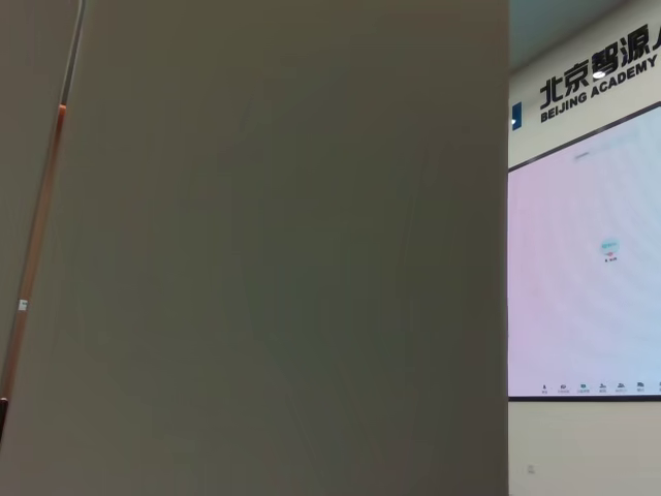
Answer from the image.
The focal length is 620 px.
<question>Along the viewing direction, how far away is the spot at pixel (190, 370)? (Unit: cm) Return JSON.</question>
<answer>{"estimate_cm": 44.0}</answer>
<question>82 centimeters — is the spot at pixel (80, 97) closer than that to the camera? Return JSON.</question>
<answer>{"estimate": true}</answer>
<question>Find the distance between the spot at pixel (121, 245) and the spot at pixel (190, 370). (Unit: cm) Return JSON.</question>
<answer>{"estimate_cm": 9.9}</answer>
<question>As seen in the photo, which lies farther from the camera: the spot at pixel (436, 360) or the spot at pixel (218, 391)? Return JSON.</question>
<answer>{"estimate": "spot at pixel (436, 360)"}</answer>
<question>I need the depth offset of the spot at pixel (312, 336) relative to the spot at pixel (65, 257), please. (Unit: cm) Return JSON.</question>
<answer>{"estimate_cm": 6.7}</answer>
